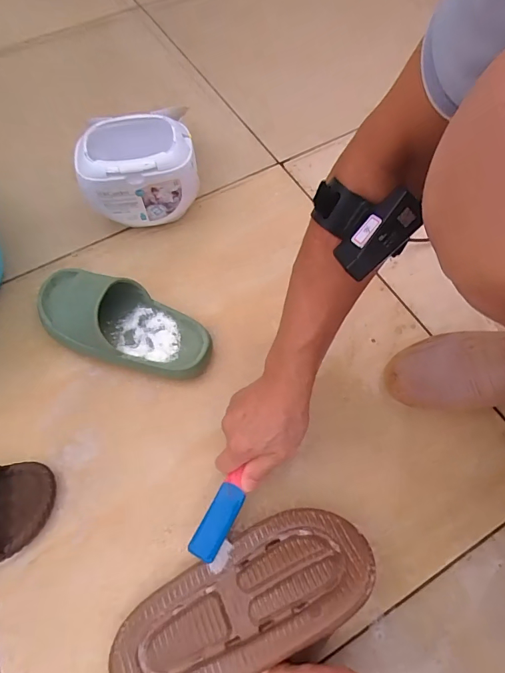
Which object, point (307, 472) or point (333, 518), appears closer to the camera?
point (333, 518)

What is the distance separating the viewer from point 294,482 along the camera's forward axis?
46.3 cm

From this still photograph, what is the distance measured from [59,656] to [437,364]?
19.76 inches

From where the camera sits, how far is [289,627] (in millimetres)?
355

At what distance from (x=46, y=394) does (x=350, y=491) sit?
0.396 metres

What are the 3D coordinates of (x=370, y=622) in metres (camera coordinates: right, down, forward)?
(0.118, 0.285, 0.404)

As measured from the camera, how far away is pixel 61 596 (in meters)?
0.420

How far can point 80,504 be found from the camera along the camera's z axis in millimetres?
457

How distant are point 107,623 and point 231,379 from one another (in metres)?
0.286

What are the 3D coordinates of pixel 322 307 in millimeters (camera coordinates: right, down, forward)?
(62, -26, 364)

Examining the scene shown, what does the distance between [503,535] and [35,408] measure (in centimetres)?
56.4

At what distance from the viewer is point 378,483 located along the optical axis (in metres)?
0.465

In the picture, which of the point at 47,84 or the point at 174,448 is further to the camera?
the point at 47,84

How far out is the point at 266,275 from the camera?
595 millimetres

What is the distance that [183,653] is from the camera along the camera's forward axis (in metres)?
0.366

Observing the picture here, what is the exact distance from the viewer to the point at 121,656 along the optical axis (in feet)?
1.233

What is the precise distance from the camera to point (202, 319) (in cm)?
56.4

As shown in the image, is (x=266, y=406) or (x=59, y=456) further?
(x=59, y=456)

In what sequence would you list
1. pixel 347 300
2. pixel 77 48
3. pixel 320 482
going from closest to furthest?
pixel 347 300, pixel 320 482, pixel 77 48

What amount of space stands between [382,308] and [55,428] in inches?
17.76

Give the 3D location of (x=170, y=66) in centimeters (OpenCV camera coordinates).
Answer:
(-19.6, -64.6, 97.2)

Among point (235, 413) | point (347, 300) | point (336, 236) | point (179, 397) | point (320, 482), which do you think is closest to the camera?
point (336, 236)

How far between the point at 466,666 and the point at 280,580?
0.195 metres
